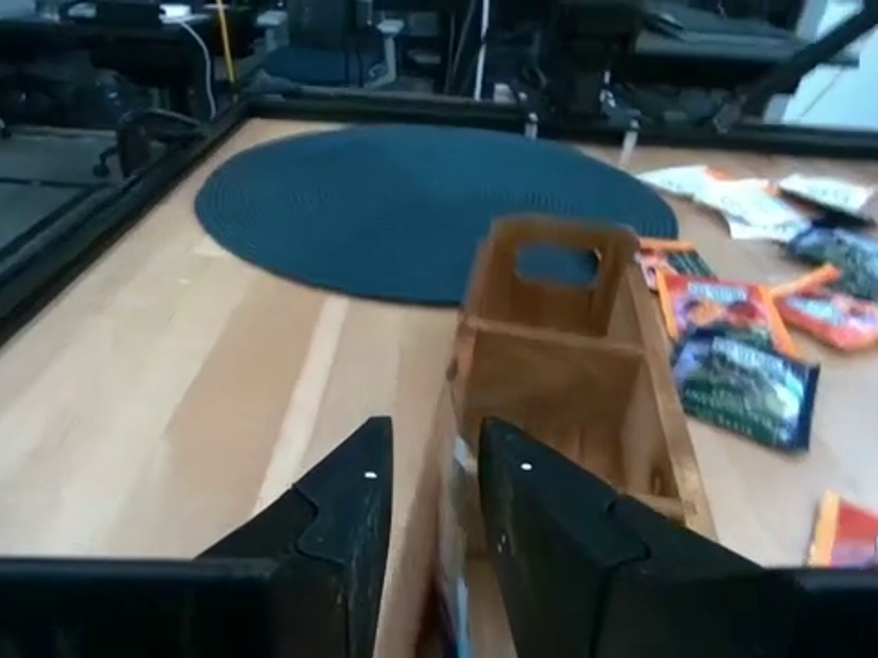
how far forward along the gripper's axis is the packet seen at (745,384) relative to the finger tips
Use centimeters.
The packet seen at (745,384) is 16.0 cm ahead.
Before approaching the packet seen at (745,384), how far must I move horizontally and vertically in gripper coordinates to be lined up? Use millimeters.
To center the packet seen at (745,384) on the tool axis, the gripper moves 163 mm to the right and 63 mm down.
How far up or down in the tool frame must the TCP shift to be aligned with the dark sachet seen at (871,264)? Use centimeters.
The up/down offset of the dark sachet seen at (871,264) from the tool axis, in the gripper's own frame, is 3.5 cm down.
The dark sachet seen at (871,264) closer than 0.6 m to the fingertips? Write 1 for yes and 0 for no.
1
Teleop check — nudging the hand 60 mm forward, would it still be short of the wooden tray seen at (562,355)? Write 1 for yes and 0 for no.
1
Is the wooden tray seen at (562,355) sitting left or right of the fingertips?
Right.
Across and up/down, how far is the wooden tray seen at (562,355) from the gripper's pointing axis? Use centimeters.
To center the wooden tray seen at (562,355) on the tool axis, the gripper moves 6.0 cm to the right and 3.1 cm down.
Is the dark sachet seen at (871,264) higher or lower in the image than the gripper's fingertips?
The dark sachet seen at (871,264) is higher in the image.
